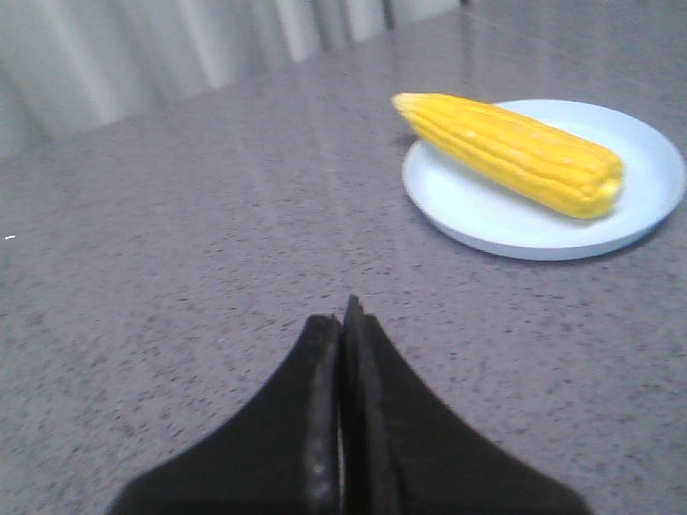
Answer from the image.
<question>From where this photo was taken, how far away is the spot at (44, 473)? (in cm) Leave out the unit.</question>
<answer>27.3</answer>
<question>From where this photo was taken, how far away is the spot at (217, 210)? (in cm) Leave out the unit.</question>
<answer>43.4</answer>
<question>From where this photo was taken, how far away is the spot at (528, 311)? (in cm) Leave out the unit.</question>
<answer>30.0</answer>
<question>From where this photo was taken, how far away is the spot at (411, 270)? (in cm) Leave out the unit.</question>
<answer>34.1</answer>
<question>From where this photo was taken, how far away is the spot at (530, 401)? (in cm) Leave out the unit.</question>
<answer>25.7</answer>
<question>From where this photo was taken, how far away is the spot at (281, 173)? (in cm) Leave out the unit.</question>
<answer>46.4</answer>
